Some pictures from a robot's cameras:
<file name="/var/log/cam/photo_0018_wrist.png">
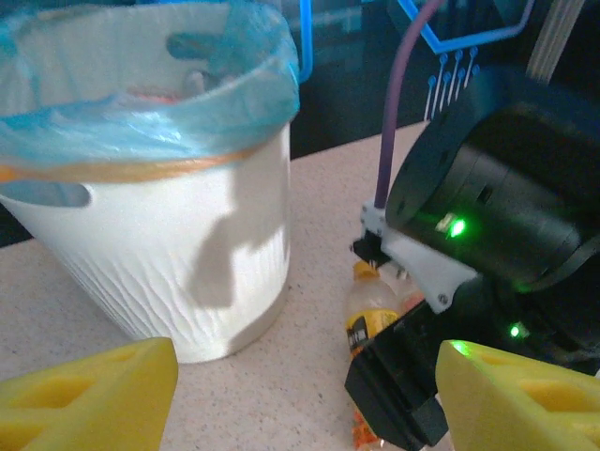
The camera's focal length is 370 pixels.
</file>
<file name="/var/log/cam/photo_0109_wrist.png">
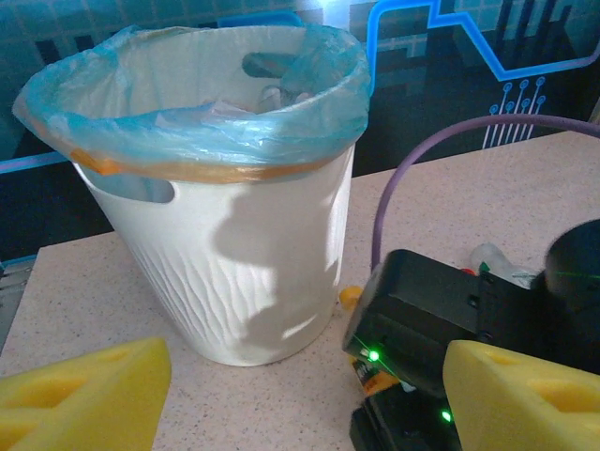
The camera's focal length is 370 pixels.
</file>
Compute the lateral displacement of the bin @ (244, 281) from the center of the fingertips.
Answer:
5.2 cm left
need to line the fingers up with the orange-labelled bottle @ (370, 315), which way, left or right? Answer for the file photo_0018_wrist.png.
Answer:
right
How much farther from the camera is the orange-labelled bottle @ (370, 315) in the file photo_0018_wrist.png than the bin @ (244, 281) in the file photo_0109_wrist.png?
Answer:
5.9 cm
